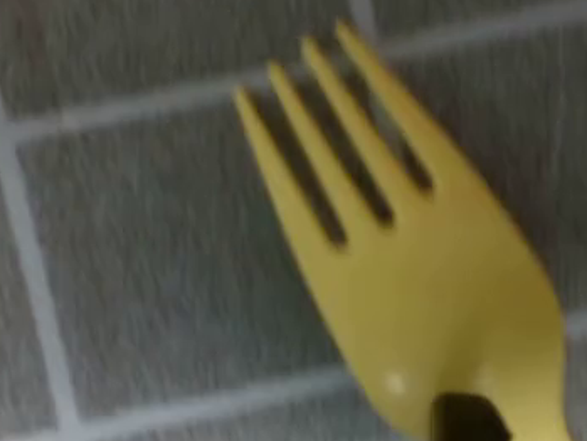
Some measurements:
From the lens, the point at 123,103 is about 0.140 m away.
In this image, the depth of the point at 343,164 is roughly 0.140 m.
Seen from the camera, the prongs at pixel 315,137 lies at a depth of 0.137 m.
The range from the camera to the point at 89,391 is 0.142 m.
